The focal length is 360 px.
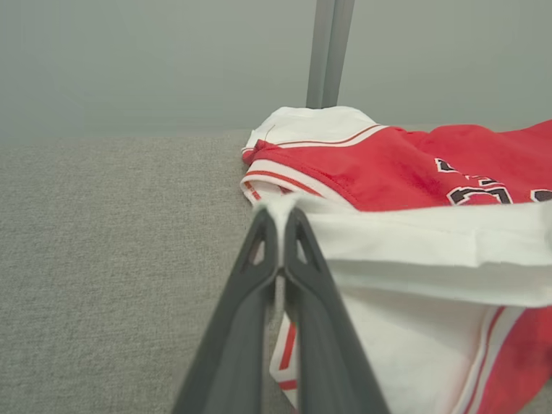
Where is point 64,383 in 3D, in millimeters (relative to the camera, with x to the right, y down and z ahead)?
(-93, 78, 151)

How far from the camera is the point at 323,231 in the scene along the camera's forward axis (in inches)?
4.23

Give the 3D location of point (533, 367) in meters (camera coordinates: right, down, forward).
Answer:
(0.114, 0.071, 0.155)

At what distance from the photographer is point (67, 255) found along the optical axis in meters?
0.207

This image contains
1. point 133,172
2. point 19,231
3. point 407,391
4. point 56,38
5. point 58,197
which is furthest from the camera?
point 56,38

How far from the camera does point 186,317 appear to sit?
17.9 cm

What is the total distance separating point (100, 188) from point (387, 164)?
0.223 meters

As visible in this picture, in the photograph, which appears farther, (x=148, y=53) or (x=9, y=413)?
(x=148, y=53)

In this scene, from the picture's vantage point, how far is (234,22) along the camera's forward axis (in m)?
0.563

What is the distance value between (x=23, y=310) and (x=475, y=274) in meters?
0.207

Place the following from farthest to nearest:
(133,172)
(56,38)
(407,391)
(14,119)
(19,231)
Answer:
(14,119), (56,38), (133,172), (19,231), (407,391)

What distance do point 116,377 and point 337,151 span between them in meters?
0.217

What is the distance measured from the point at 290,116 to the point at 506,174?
20.2cm

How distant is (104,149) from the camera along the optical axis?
32.1 cm

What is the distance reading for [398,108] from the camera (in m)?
0.735

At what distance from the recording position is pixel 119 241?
217 millimetres

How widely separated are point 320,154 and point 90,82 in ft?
1.598

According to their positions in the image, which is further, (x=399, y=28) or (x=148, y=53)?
(x=399, y=28)

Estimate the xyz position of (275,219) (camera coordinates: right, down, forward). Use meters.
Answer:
(0.000, 0.003, 0.095)

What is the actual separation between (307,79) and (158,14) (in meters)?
0.274

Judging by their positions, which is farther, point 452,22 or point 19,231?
point 452,22

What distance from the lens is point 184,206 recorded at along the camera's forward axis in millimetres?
247

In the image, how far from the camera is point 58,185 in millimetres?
263
